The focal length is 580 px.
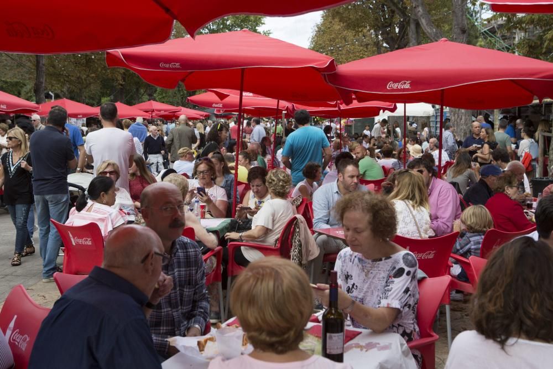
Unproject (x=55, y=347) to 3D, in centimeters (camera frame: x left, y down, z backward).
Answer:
(79, 58, -209)

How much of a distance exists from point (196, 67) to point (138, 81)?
42319 mm

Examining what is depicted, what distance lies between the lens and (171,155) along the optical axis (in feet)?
56.9

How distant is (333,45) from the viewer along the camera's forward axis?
147ft

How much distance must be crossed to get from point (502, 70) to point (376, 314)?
12.8 feet

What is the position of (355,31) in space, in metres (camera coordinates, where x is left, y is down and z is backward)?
(-4.29, -8.34, -31.83)

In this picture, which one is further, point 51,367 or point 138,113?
point 138,113

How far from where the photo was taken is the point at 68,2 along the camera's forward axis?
3.30 metres

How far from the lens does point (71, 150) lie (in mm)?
7160

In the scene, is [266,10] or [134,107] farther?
[134,107]

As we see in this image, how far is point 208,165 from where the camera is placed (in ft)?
24.0

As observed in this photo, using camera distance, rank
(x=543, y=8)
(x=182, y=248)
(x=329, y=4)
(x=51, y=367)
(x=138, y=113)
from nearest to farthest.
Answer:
(x=51, y=367) < (x=329, y=4) < (x=182, y=248) < (x=543, y=8) < (x=138, y=113)

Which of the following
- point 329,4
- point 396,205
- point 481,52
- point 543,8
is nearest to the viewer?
point 329,4

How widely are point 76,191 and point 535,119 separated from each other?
2210 cm

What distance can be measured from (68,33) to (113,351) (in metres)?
2.15

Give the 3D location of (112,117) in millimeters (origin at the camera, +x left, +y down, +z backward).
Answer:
(2102, -865, -7496)

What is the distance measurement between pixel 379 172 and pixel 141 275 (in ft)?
25.1

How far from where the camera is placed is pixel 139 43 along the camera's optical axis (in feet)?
11.5

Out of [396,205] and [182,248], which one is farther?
[396,205]

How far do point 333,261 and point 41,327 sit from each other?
4740 millimetres

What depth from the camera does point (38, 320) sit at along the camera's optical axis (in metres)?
2.61

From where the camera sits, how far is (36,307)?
8.80ft

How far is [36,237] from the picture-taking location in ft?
32.4
